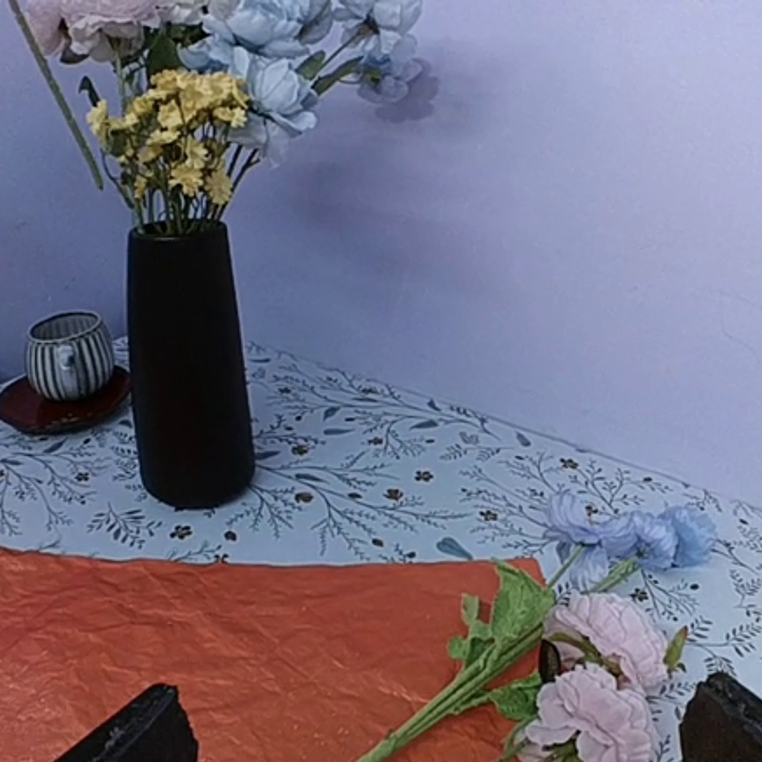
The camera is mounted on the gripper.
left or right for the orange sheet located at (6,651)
left
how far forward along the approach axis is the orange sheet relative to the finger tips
~13.4 centimetres
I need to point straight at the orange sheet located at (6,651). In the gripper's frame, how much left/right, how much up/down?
26.4 centimetres left and 16.5 centimetres down
